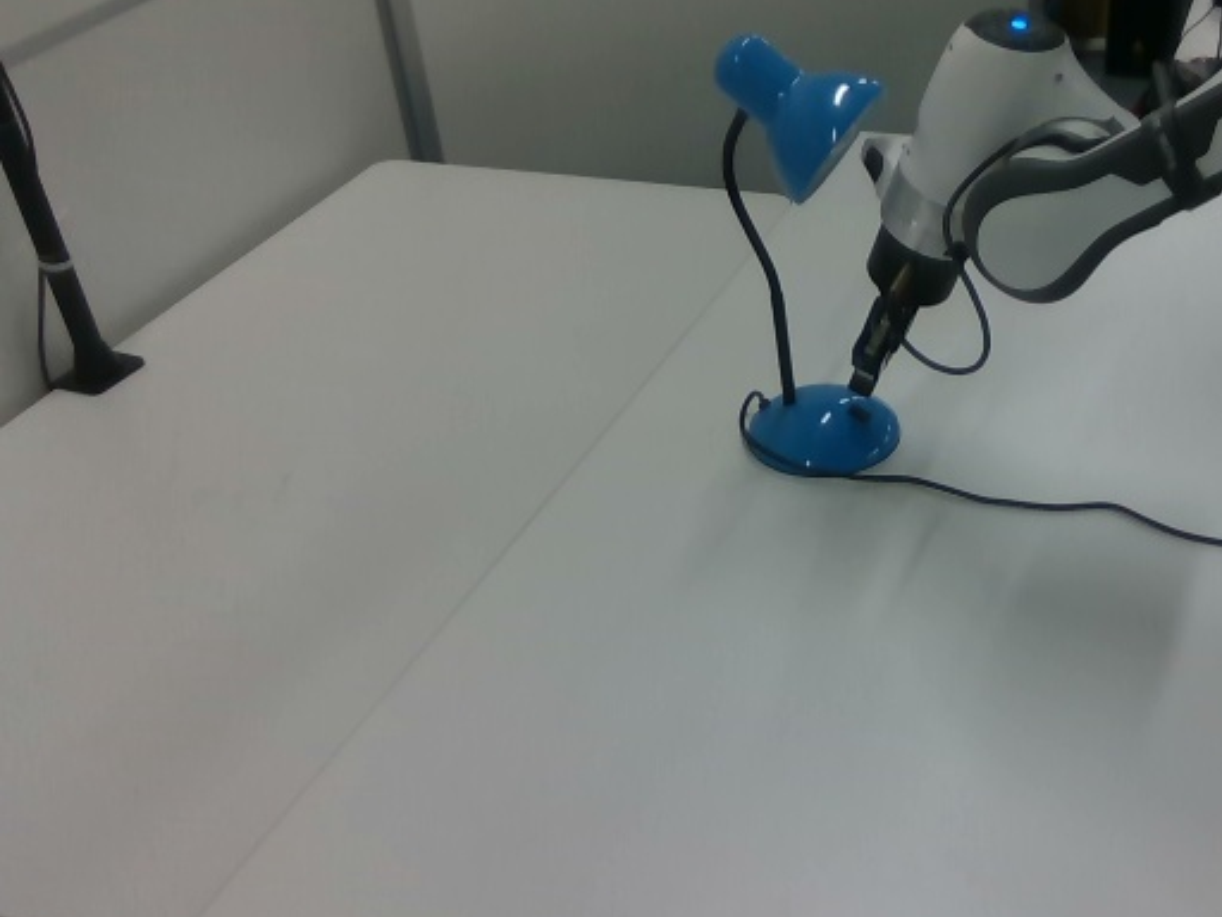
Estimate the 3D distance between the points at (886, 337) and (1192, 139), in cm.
34.6
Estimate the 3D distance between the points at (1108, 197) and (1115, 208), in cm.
0.9
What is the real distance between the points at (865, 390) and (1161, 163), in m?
0.40
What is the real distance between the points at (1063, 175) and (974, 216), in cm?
6.9
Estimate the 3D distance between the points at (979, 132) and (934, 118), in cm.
3.7
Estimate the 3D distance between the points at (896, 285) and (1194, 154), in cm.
30.0
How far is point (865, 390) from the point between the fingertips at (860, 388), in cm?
1.9
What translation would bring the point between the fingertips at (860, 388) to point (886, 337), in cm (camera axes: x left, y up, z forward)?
-1.6, 3.3, -8.7
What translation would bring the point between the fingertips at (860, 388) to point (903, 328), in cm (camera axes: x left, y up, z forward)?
-3.0, 4.1, -8.3
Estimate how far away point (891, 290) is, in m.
1.16
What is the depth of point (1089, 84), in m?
1.02
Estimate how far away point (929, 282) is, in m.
1.14
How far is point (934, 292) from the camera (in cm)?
115.3
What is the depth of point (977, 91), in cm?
101.7
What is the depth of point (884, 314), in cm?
117.5
